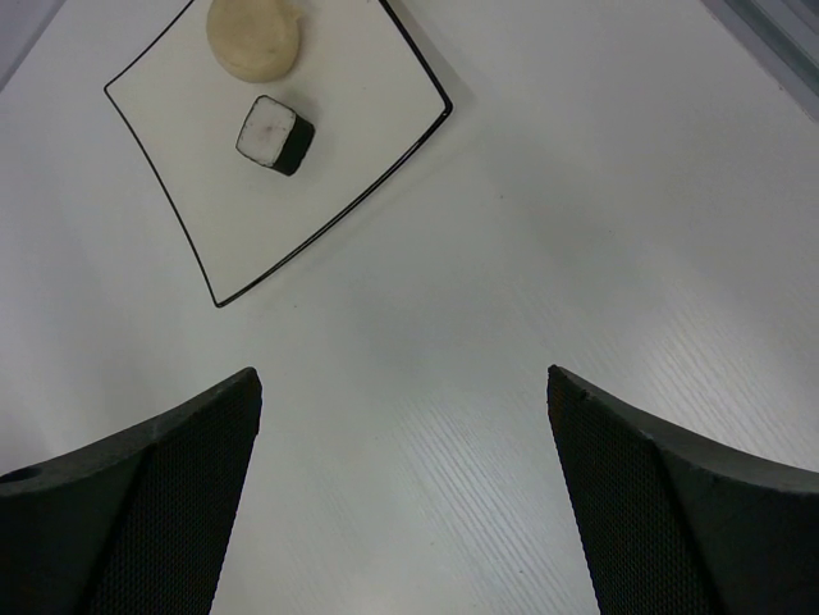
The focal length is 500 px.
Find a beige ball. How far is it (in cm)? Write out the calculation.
Location: (254, 39)
Edges: (209, 41), (300, 41)
Apparent size = 300 − 209 = 91 px
True size ≈ 5.9 cm
Depth = focal length × true size / apparent size = 500 × 5.9 / 91 = 32.4 cm
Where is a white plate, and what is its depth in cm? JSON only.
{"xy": [362, 82], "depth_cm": 33.0}
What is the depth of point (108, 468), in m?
0.078
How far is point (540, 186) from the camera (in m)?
0.295
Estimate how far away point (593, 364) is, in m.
0.285
